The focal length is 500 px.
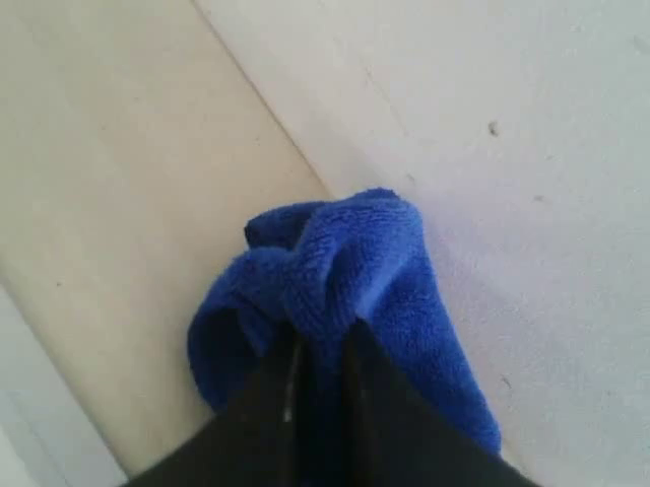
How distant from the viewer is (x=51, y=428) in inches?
4.39

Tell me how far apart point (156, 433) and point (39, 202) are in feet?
0.216

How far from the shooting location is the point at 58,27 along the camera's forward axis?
0.155 meters

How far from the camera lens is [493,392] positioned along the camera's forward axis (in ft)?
0.583

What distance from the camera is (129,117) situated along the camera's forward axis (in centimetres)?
15.5

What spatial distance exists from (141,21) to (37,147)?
0.062 m

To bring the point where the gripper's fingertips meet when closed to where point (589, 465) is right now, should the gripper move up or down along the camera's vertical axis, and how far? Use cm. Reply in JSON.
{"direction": "down", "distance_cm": 5.1}

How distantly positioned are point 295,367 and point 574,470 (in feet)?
0.438

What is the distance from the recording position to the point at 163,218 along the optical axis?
14.5 cm

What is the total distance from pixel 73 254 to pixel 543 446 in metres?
0.163

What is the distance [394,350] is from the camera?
0.120 meters

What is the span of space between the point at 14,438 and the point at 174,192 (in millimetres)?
73

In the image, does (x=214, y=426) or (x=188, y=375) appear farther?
(x=188, y=375)

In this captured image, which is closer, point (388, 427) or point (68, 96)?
point (388, 427)

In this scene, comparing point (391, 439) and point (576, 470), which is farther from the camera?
point (576, 470)

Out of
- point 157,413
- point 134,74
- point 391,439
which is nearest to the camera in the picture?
point 391,439

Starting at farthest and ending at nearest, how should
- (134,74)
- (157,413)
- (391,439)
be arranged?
(134,74) → (157,413) → (391,439)

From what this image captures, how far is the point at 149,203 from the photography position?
145 millimetres

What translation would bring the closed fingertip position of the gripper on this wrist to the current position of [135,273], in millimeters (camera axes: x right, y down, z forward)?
(-50, -18, 15)

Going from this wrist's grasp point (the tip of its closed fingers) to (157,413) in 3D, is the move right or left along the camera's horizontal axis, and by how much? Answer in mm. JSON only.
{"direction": "left", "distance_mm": 40}

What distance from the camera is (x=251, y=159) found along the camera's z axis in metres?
0.168

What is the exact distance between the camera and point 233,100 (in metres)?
0.175

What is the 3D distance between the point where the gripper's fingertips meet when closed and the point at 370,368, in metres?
0.028

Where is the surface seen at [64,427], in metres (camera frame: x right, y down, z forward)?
(-0.058, 0.046, 0.113)

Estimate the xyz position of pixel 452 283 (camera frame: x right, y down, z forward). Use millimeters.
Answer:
(46, 22, 178)

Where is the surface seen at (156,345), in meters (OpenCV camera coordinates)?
(-0.043, 0.032, 0.131)
